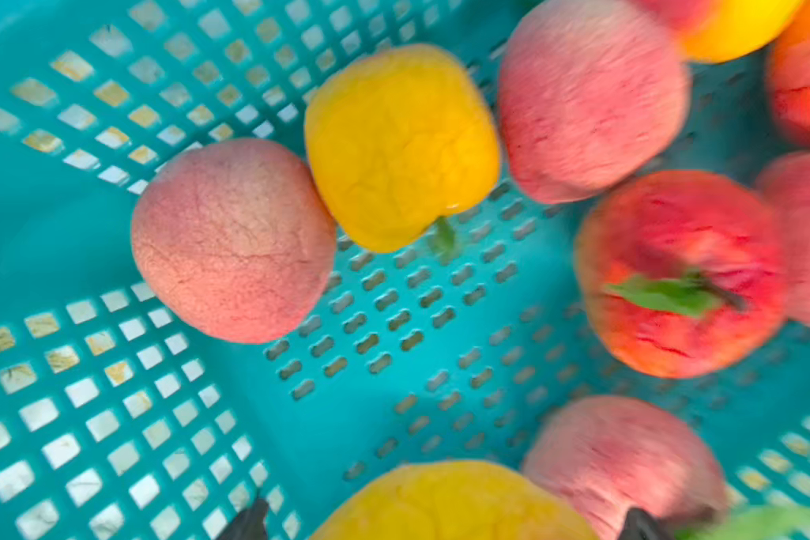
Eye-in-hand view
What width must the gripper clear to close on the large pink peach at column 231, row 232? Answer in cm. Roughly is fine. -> 5 cm.
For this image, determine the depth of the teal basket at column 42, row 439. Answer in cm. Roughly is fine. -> 13 cm.
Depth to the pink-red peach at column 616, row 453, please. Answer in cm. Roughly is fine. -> 16 cm.
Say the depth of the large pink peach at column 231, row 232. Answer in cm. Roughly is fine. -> 15 cm.
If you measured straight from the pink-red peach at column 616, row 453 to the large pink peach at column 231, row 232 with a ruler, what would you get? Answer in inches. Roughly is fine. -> 5 in.
